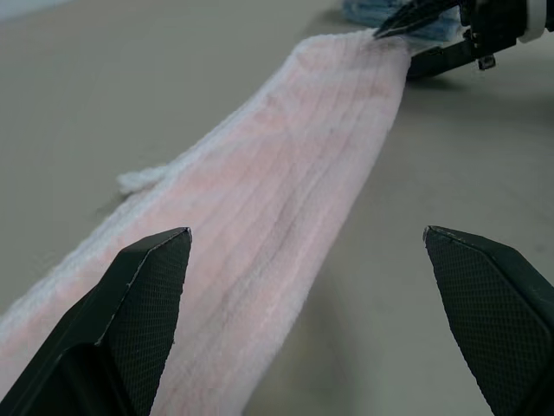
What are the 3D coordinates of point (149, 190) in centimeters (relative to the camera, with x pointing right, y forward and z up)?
(-8.0, 21.4, 1.2)

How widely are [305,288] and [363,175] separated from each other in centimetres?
9.1

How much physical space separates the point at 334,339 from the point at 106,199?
15.8 centimetres

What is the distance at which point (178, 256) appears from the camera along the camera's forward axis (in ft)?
0.31

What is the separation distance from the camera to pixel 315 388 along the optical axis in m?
0.13

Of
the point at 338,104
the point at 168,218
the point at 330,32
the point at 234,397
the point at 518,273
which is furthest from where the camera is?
the point at 330,32

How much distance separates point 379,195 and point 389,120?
0.08m

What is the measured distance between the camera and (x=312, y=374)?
130mm

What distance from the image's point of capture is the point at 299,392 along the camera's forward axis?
0.414 ft

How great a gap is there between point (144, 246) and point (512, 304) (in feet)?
0.26

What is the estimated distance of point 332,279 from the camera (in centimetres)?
16.1

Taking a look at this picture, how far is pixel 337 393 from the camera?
0.13 metres

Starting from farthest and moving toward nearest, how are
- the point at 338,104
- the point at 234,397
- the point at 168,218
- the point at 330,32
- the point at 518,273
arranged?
the point at 330,32
the point at 338,104
the point at 168,218
the point at 234,397
the point at 518,273

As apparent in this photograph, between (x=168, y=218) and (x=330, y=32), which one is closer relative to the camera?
(x=168, y=218)

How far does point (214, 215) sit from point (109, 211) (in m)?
0.07

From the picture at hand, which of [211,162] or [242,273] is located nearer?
[242,273]

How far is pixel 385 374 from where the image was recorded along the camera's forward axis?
0.13 meters

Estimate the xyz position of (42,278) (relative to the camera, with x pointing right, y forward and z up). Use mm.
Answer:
(-116, 167, -34)

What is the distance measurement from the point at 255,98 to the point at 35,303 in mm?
208

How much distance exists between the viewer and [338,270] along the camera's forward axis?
16.4cm

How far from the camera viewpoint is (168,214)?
0.623 feet

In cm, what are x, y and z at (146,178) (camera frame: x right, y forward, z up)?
(-8.4, 22.0, 2.0)

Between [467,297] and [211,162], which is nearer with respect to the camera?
[467,297]
